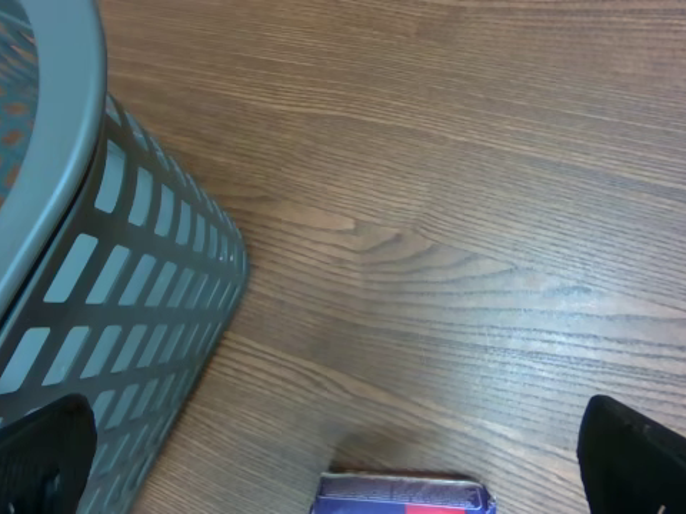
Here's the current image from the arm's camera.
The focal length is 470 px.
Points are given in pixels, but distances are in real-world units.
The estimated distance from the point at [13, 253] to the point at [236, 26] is 0.40 metres.
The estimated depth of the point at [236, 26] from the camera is 0.45 metres.
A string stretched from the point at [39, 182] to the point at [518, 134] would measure 0.35 metres.
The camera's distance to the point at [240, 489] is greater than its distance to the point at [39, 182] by 0.25 metres.
